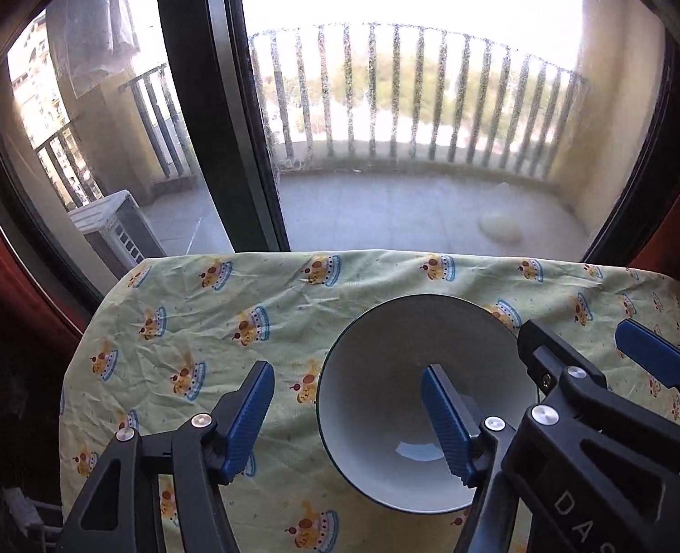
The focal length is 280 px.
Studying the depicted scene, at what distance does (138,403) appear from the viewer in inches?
7.35

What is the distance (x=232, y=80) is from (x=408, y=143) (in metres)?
0.27

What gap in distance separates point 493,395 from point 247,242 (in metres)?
0.43

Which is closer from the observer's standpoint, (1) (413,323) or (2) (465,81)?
(1) (413,323)

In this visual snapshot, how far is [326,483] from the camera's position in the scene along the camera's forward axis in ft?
0.51

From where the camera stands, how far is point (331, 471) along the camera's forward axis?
6.27 inches

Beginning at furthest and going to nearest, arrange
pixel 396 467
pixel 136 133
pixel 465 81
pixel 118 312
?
1. pixel 136 133
2. pixel 465 81
3. pixel 118 312
4. pixel 396 467

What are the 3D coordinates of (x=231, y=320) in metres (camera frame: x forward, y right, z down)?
(0.242, -0.100, 0.039)

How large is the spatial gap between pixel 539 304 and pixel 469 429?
0.770ft

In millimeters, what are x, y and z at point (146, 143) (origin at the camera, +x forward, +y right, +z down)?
(1666, -1565, -1102)

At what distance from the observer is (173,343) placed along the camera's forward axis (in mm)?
228

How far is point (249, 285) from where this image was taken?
266 mm

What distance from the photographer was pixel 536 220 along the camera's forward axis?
43.8cm

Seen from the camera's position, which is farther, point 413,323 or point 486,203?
point 486,203

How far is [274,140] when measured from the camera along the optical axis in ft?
1.27

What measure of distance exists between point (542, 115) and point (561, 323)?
318 millimetres

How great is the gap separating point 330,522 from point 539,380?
0.539ft

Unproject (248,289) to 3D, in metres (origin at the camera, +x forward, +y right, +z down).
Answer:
(0.263, -0.089, 0.012)

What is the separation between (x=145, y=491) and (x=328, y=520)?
14.9cm

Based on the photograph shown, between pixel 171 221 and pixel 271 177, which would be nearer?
pixel 271 177

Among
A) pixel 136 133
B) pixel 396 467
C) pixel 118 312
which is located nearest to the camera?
pixel 396 467

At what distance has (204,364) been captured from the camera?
0.21 meters

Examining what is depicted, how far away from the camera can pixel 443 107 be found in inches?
12.78
